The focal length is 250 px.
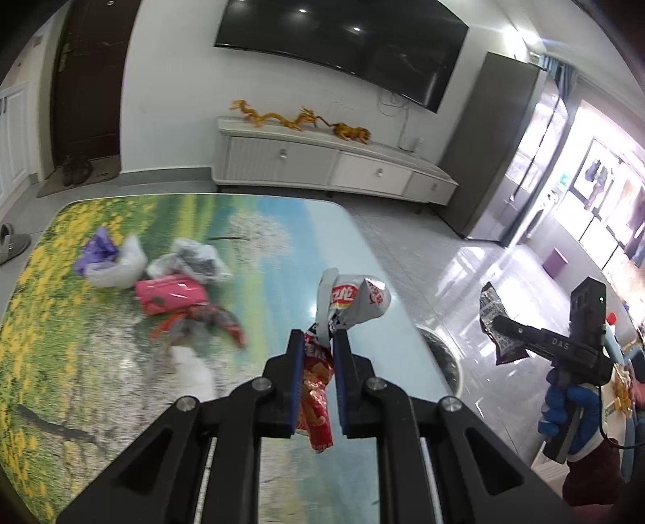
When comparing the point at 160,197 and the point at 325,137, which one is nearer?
the point at 160,197

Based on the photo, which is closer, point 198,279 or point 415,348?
point 198,279

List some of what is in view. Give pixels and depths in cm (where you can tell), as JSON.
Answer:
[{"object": "brown wrapper", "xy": [492, 309], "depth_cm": 24.8}, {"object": "red snack bag", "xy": [316, 393]}]

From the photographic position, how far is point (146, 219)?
0.31 m

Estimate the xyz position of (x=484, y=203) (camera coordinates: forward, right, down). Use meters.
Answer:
(1.586, 1.303, -0.541)

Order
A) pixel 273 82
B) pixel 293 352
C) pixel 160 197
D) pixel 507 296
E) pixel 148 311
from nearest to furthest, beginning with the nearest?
pixel 293 352
pixel 148 311
pixel 160 197
pixel 273 82
pixel 507 296

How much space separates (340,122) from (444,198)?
42.25 inches

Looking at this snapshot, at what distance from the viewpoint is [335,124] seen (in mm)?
1327

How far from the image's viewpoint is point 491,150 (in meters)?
1.42

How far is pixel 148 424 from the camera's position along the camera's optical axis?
0.14 meters

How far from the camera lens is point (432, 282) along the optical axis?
4.079ft

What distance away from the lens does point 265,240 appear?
0.35m

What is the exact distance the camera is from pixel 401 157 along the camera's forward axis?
4.887ft

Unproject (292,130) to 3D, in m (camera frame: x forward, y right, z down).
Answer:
(1.134, -0.137, -0.733)

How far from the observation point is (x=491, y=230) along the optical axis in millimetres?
1892

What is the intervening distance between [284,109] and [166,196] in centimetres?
115.3

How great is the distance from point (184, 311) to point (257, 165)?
1084 millimetres

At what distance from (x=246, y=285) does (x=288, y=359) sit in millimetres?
202
